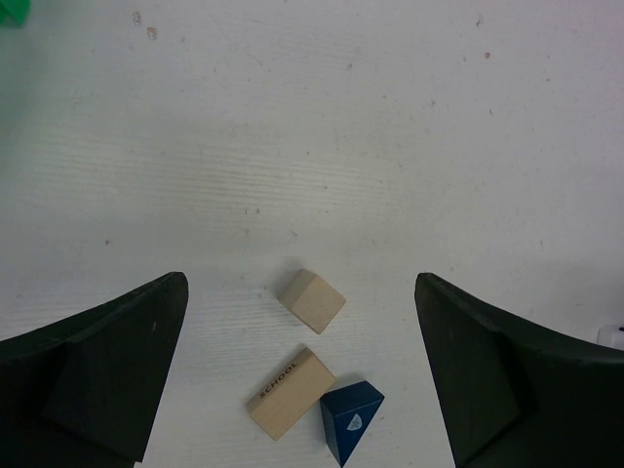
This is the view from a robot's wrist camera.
[request] Turn the image a quarter turn counterclockwise. Which of the tan cube at pixel <310, 299> or the blue block at pixel <349, 407> would then be further left?
[reply] the tan cube
[request] If y increases upward from the bottom of the image, is the y of the tan cube at pixel <310, 299> minus the y of the longer tan block at pixel <304, 380> negative or positive?
[reply] positive
